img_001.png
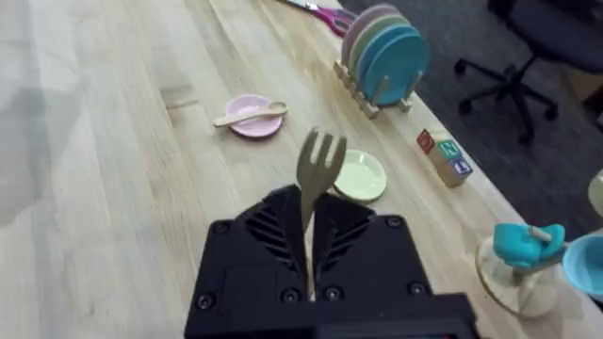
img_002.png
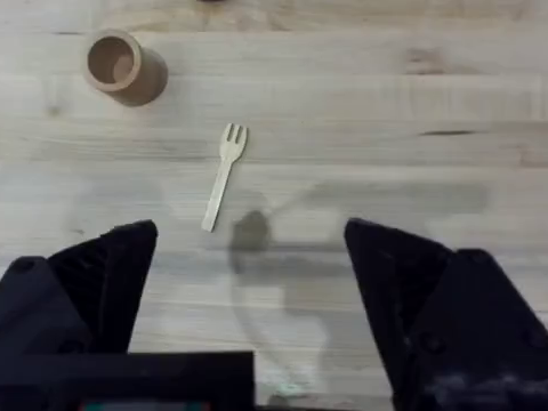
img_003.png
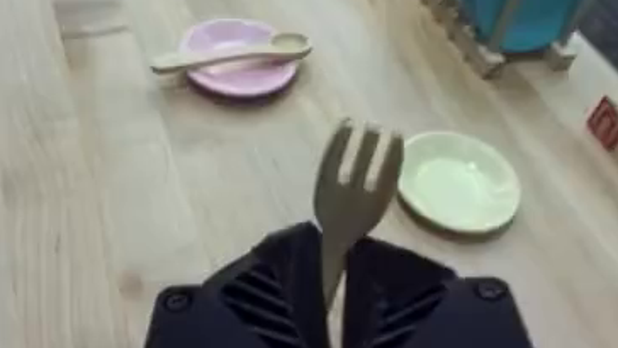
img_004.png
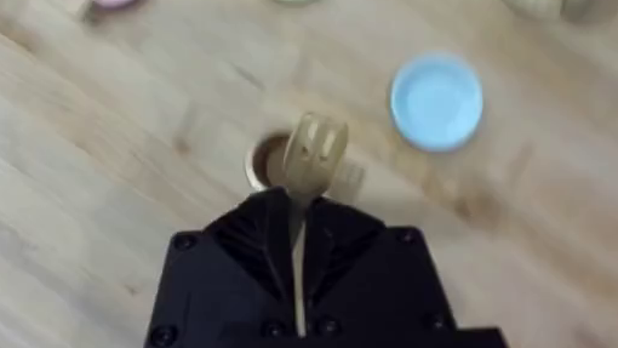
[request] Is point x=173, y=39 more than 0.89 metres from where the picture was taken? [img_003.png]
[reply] no
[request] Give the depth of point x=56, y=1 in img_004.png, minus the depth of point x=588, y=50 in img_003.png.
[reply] -0.119 metres
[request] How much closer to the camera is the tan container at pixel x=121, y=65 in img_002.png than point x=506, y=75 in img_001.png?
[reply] 1.676 metres
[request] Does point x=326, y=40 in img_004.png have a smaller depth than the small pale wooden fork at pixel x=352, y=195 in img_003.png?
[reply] no
